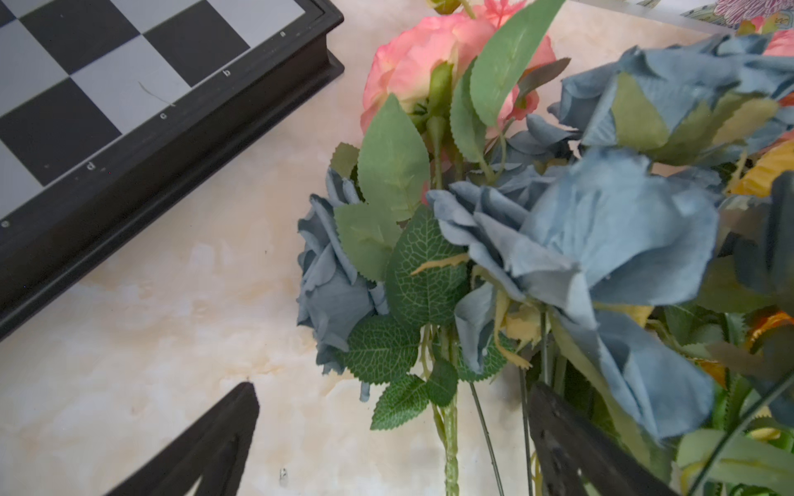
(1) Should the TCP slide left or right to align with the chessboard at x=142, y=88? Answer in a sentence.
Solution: Compared with the jaws, the chessboard at x=142, y=88 is off to the left.
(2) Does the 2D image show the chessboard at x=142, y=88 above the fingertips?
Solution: Yes.
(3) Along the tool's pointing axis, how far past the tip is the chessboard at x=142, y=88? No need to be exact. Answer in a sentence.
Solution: Counting only the direction the gripper points, the chessboard at x=142, y=88 is ahead of the jaw tips by 8 cm.
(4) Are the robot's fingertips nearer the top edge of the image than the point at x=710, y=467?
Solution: Yes.
